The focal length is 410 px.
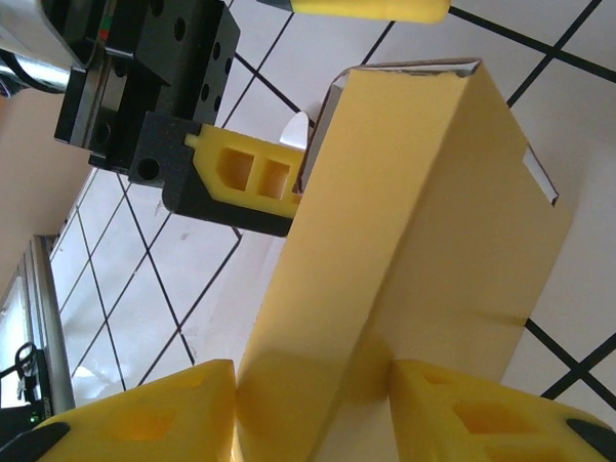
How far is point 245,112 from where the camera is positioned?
33.7 cm

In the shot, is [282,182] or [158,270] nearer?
[282,182]

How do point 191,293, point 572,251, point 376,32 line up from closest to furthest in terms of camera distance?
1. point 572,251
2. point 376,32
3. point 191,293

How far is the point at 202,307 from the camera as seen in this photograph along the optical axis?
325 mm

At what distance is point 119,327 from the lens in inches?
16.12

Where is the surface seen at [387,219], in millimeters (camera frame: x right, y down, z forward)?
(15, -2, 76)

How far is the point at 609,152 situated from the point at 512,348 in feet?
0.297

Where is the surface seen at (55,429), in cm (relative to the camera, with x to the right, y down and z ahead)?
(-4.0, 3.1, 6.3)

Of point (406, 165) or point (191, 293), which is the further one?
point (191, 293)

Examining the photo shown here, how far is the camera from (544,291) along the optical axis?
0.172 meters

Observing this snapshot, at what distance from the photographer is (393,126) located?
0.259 ft

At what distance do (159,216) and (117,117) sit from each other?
287 millimetres

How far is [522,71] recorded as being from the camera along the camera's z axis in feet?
0.641

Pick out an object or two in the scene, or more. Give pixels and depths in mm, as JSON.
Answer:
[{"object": "card", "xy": [407, 237], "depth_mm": 75}]

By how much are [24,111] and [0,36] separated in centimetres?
51.7

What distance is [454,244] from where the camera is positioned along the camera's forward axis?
0.090 metres

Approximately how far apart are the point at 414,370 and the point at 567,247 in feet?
0.414

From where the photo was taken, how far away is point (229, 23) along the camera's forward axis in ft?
0.512
